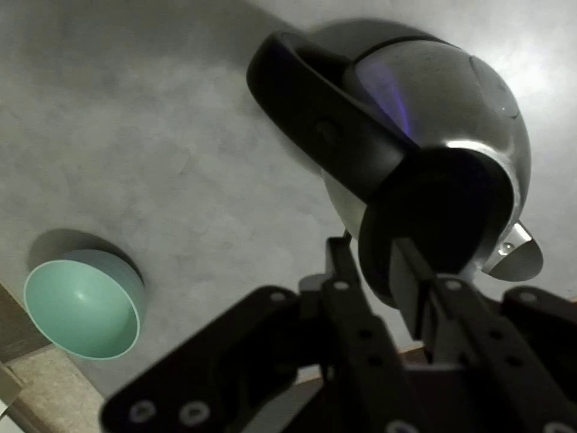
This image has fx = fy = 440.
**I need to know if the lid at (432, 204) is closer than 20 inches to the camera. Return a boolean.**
true

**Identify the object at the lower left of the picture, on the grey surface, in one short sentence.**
It is a mint-green cup or small bowl.

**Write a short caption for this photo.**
Gripper near a kettle and cup

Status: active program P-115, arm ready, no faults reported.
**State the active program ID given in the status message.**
P-115

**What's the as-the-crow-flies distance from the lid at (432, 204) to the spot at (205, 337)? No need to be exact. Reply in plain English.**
Just about 7 inches.

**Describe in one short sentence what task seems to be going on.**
The gripper seems to be reaching for or handling a kettle, perhaps to pour into the cup.

